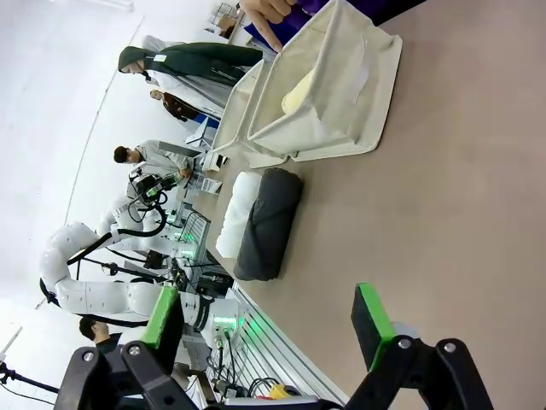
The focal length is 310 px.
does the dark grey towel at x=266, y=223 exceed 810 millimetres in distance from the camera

Nope

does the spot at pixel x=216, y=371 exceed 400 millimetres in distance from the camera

Yep

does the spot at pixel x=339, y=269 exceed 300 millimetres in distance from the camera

Yep

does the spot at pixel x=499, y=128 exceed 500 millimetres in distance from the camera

Nope

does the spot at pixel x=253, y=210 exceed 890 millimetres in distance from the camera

Nope

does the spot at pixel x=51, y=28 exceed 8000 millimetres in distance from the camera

Nope

